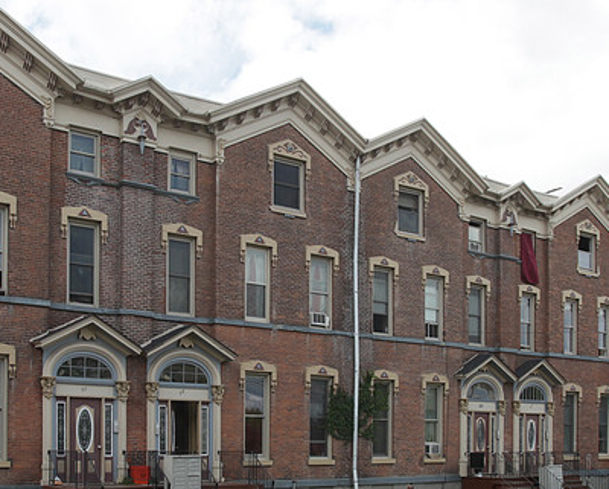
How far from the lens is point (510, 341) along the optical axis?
34920 mm

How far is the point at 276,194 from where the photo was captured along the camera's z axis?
93.8 ft

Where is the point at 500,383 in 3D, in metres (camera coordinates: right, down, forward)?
(6.81, 4.84, 33.93)

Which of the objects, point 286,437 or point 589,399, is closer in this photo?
point 286,437

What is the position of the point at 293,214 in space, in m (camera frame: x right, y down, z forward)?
(-0.35, -0.90, 28.63)

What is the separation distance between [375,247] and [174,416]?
8912 millimetres

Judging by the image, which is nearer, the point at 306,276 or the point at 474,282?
the point at 306,276

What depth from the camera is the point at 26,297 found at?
76.0ft

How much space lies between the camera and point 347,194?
3022 cm

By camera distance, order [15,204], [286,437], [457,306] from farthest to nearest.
[457,306] → [286,437] → [15,204]

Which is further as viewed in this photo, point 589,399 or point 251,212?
point 589,399

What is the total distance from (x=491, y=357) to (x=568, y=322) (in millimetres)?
5513

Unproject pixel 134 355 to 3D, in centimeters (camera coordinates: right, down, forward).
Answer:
(-435, 285, 2453)

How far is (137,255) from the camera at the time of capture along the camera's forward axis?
25138mm

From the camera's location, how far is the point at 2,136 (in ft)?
76.5

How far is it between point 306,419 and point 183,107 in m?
9.64

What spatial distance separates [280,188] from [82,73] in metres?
6.57

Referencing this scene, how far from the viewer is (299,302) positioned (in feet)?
93.7

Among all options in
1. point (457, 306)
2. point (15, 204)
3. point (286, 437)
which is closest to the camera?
point (15, 204)

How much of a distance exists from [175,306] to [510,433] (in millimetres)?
14231

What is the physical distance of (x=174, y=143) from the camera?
2635 centimetres

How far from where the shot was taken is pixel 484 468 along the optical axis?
3255 cm

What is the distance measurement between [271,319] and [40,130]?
27.9ft
